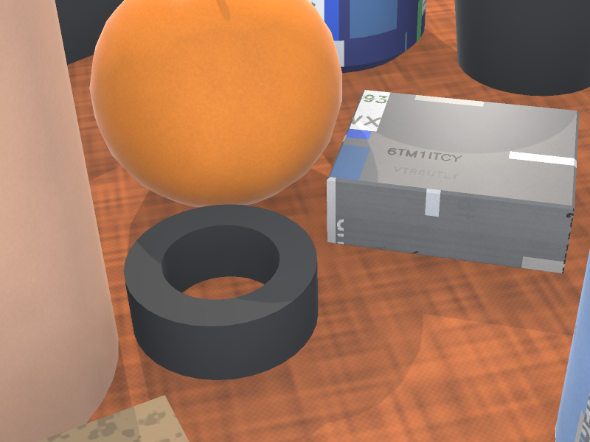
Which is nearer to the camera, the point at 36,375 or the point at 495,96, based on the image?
the point at 36,375

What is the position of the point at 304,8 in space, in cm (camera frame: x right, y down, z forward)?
(0.3, -6.3, 28.9)

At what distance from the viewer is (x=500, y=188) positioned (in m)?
0.278

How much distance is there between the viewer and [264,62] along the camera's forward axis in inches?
10.67

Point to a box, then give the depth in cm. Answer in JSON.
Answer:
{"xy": [456, 180], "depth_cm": 28.2}

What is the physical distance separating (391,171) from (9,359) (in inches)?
4.91

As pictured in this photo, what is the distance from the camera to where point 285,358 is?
0.258 metres

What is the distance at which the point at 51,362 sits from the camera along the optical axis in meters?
0.224

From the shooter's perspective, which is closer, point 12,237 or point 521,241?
point 12,237

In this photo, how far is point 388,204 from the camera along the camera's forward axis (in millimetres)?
285

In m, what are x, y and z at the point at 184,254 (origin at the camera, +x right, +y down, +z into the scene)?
(-0.031, 0.010, 0.277)

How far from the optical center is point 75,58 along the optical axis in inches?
15.79

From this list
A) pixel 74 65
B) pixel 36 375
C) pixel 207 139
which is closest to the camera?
pixel 36 375

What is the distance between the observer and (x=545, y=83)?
14.33 inches

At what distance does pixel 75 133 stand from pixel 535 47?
0.644 ft

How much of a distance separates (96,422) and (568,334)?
0.133 metres

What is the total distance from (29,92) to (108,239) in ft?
0.378

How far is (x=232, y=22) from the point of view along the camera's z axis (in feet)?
0.892
